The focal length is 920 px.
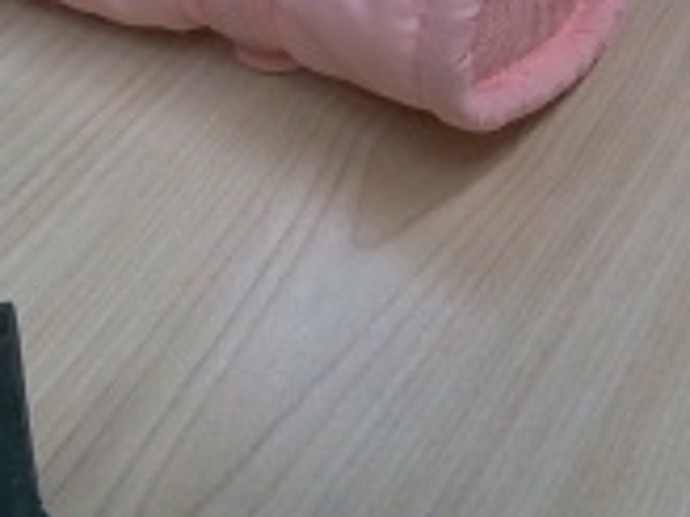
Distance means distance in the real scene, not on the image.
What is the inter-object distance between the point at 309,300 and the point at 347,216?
0.018 metres

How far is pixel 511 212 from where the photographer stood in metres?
0.155

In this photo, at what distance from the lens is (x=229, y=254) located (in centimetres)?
15.6

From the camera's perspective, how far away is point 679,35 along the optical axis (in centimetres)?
17.9

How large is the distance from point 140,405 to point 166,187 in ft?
0.149

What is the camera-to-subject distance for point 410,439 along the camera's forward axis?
13.0 cm

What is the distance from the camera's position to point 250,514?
126 mm

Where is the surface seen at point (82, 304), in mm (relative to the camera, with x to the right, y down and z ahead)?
(-43, 8, 152)

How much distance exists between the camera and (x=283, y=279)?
0.496ft

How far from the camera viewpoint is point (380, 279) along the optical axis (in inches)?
5.87

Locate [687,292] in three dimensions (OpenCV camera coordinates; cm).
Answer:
(5.4, 0.5, 14.1)

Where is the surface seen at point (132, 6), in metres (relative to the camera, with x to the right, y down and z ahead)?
(-0.041, -0.049, 0.185)

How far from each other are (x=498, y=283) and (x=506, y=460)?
31 mm

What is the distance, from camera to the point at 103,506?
0.129 meters

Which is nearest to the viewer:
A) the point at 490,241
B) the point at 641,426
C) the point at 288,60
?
the point at 641,426

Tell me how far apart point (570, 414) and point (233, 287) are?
5.8 centimetres

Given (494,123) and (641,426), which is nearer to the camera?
(641,426)

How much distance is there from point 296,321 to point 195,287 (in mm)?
19

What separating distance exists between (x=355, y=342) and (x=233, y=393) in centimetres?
2.0

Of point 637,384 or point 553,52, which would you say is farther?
point 553,52

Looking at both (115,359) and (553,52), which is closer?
(115,359)

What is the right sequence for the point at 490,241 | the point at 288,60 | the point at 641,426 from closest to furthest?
the point at 641,426, the point at 490,241, the point at 288,60

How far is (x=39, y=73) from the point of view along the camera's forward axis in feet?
0.628
